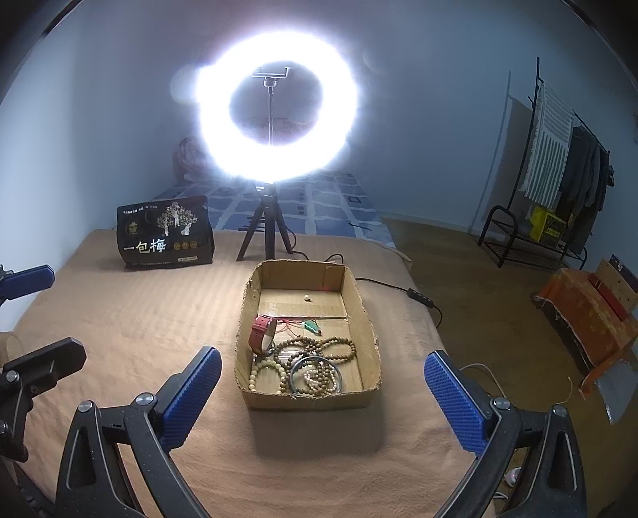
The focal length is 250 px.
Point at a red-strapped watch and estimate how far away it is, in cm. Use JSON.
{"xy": [264, 326], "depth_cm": 32.1}
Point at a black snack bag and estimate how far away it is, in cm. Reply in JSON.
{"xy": [167, 232], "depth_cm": 46.2}
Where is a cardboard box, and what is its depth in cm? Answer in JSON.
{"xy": [278, 286], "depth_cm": 47.0}
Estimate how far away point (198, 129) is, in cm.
98.8
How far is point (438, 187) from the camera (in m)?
1.700
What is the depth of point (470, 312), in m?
1.026
